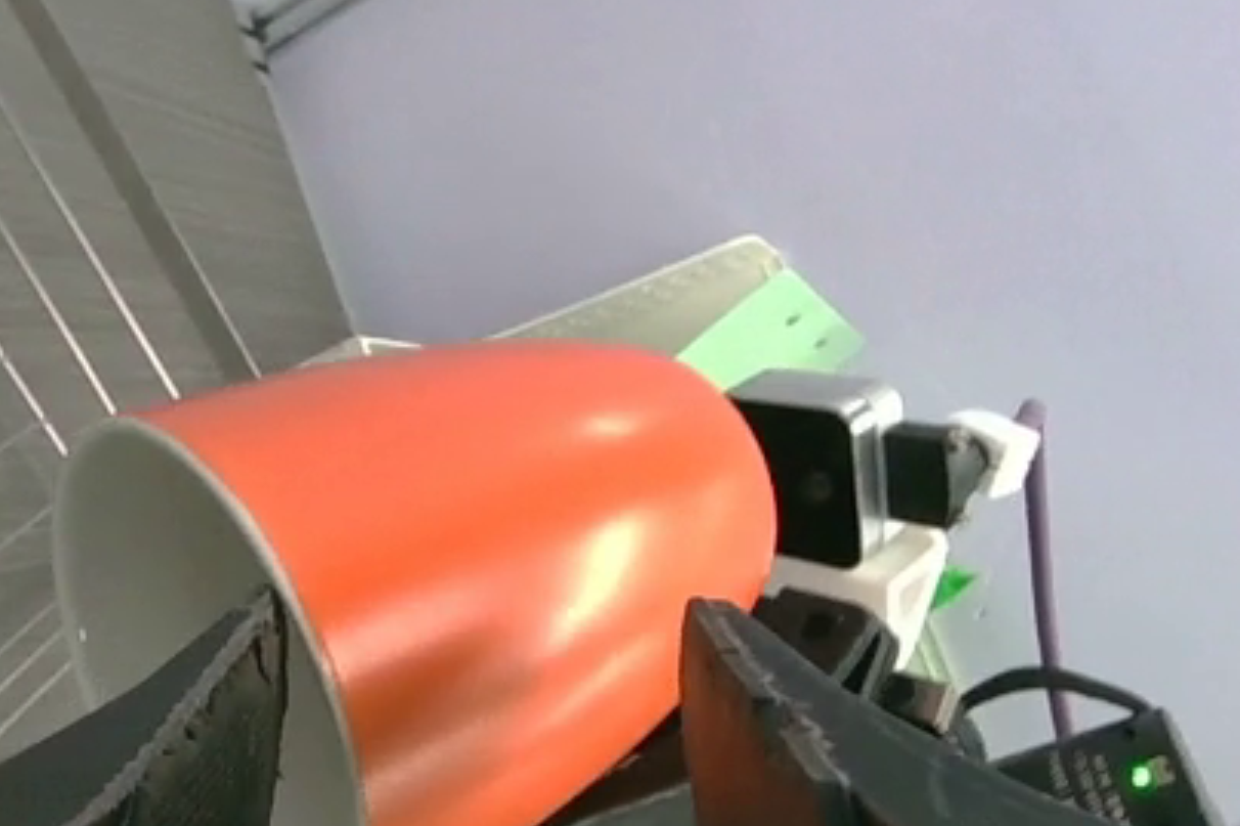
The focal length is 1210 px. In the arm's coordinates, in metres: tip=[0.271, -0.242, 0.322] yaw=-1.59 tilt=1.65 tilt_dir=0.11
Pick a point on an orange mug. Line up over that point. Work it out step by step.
Orange mug: pixel (489, 523)
Spot straight below the gripper: (446, 635)
Error right in the picture: about 0.001 m
Error up in the picture: about 0.017 m
Picture right, in the arm's axes = (cos(yaw), sin(yaw)) = (cos(-1.59), sin(-1.59)) = (-0.019, -1.000)
Picture up, in the arm's axes = (-sin(yaw), cos(yaw)) = (1.000, -0.019)
Move = error right * picture right + error up * picture up = 0.001 * (-0.019, -1.000) + 0.017 * (1.000, -0.019) = (0.017, -0.001) m
Goal = tip + move = (0.271, -0.242) + (0.017, -0.001) = (0.288, -0.243) m
Length of the move = sqrt(0.017^2 + (-0.001)^2) = 0.017 m
Already lined up (within 0.02 m)? 0.017 < 0.02, so yes
